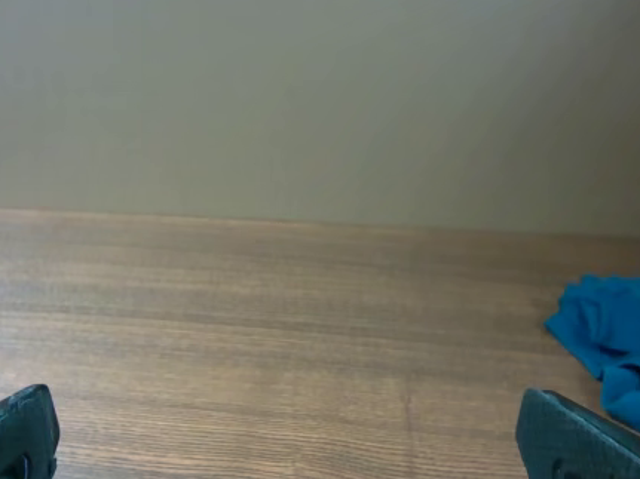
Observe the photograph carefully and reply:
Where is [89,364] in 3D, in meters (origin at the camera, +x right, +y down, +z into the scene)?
(-0.181, 0.098, 0.369)

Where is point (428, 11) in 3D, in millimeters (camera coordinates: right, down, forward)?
(114, -241, 508)

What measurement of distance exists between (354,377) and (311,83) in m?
0.333

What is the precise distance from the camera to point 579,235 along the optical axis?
0.629 metres

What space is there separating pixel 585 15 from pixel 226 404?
521 millimetres

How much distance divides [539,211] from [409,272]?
0.214 meters

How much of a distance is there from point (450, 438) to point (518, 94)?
39.5 centimetres

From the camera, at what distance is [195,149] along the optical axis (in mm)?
584

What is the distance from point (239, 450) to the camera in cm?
30.7

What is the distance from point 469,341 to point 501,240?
223 mm

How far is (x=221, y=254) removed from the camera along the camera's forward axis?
0.541 metres

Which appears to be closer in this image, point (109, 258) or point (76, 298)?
point (76, 298)

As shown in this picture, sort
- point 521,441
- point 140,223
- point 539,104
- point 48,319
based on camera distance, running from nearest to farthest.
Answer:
point 521,441, point 48,319, point 539,104, point 140,223

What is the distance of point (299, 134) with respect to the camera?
0.573 m

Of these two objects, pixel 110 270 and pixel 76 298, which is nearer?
pixel 76 298

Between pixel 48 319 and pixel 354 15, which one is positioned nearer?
pixel 48 319

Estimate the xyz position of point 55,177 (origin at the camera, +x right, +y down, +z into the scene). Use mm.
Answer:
(-342, -81, 605)

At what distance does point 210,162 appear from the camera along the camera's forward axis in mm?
592

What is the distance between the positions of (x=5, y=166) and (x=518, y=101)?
0.636 m

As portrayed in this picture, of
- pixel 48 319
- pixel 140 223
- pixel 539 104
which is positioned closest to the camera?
pixel 48 319

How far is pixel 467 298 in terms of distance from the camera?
0.483 m

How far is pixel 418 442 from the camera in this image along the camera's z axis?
0.321 m

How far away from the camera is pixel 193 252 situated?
541mm
